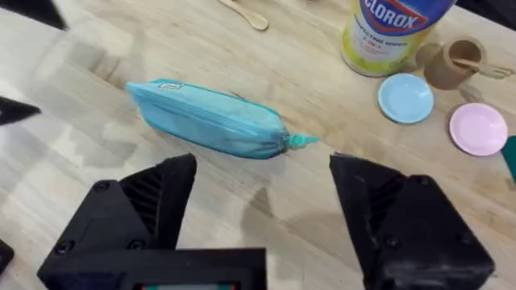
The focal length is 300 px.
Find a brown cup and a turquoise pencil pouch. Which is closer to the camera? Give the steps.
Brown cup: pixel (447, 75), depth: about 42.2 cm
Turquoise pencil pouch: pixel (222, 122), depth: about 37.1 cm
Compare the depths: 37.1 < 42.2
Answer: turquoise pencil pouch
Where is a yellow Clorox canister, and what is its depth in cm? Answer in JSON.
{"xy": [389, 25], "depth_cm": 34.2}
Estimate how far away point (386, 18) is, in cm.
33.4
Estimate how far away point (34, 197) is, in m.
0.459
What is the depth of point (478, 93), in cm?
45.2
